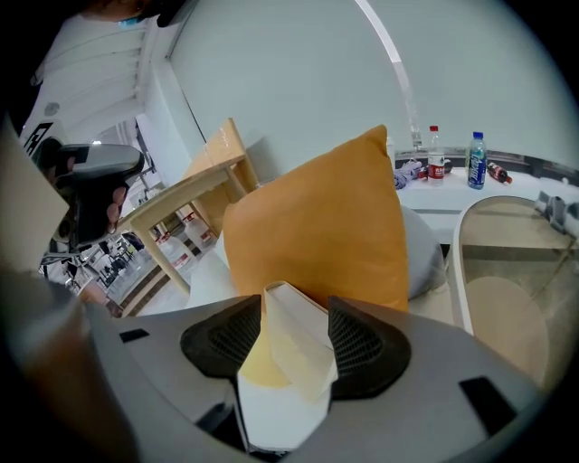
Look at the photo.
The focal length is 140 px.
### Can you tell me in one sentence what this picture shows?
A gripper with black pads faces an orange cushion in a room with light walls, with wooden furniture on the left and bottles on a white surface on the right.

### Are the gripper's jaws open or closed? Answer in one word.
Open

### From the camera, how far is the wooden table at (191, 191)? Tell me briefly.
It's about 22.6 inches away.

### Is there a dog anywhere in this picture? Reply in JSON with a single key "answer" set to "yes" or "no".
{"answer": "no"}

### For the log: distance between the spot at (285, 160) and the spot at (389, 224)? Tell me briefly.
Somewhere around 35.4 inches.

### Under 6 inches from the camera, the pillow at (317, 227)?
No.

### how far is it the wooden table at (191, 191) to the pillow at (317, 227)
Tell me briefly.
About 26.8 inches.

